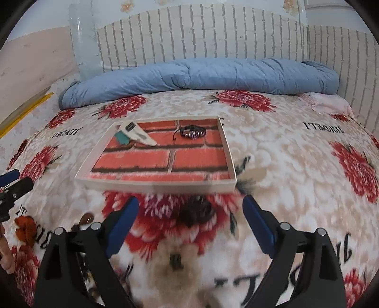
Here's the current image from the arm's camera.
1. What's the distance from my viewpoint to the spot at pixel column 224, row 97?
Approx. 0.614 m
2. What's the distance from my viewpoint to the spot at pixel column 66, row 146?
Approx. 0.411 m
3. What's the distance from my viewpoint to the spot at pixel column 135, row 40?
Approx. 0.846 m
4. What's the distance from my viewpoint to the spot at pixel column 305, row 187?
Approx. 0.227 m
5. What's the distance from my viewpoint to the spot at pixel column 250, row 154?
Approx. 0.323 m
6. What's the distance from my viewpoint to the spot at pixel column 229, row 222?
Approx. 0.211 m
